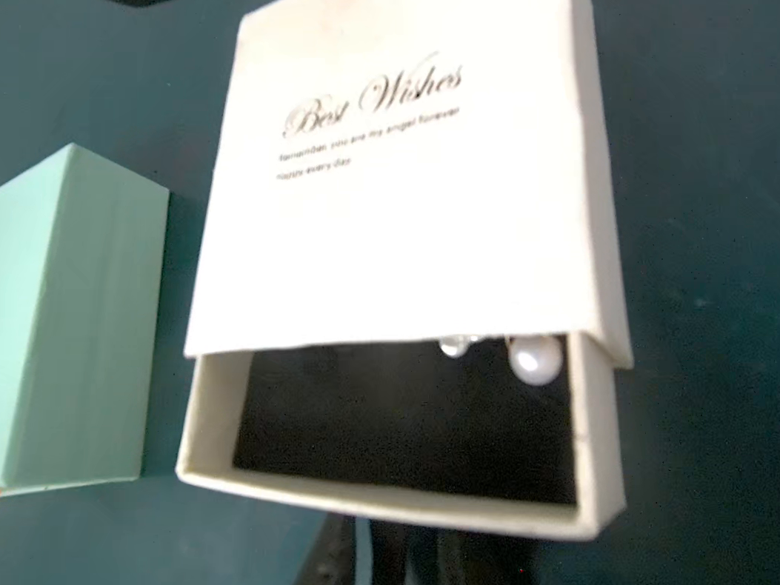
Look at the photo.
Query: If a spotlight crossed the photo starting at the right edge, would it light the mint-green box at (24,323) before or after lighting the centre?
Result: after
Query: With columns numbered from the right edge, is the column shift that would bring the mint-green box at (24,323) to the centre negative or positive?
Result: negative
